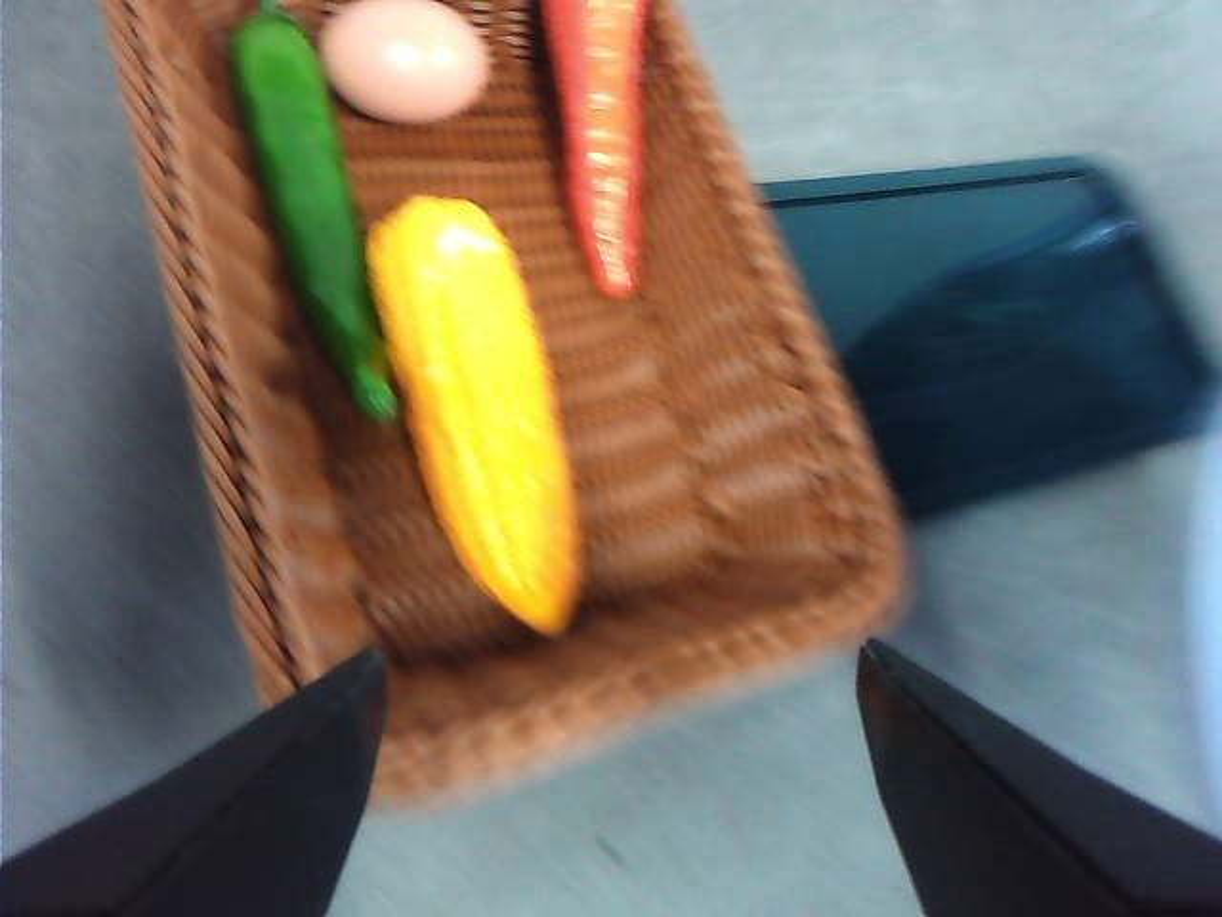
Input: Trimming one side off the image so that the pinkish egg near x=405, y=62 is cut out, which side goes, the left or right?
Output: left
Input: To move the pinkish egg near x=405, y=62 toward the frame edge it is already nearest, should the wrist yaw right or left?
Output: right
